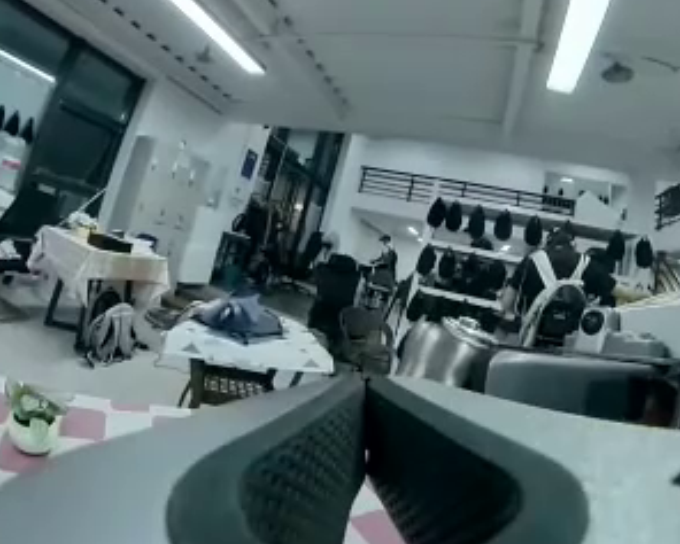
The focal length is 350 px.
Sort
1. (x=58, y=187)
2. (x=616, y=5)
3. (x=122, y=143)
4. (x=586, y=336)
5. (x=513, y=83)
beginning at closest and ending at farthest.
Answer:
(x=586, y=336) → (x=616, y=5) → (x=513, y=83) → (x=58, y=187) → (x=122, y=143)

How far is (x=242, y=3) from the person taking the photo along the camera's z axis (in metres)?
1.994

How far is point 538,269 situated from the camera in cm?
162.5

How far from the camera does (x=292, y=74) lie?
10.945 feet

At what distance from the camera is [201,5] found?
1.882m

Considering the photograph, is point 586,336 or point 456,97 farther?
point 456,97

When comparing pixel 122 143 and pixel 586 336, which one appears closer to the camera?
pixel 586 336

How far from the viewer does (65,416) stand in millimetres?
430

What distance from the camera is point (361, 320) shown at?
3.298 metres

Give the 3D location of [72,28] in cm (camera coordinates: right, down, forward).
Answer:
(-278.3, -232.5, 247.8)

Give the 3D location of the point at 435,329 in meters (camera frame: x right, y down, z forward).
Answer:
(0.049, 0.031, 0.179)

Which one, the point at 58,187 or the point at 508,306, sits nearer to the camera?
the point at 508,306

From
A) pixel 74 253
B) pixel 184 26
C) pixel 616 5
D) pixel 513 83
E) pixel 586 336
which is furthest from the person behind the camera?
pixel 184 26

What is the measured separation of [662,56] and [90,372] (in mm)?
4329

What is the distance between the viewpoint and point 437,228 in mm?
2994

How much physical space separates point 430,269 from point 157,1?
351.2 cm

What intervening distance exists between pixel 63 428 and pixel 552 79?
2.634m

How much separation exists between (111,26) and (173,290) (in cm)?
306.5

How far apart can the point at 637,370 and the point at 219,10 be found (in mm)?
3431

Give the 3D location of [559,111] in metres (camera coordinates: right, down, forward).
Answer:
(2.086, -1.461, 2.685)

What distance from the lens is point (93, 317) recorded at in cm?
219.2

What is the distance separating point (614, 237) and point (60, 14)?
547.0 cm

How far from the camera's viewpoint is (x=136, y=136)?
11.344 ft
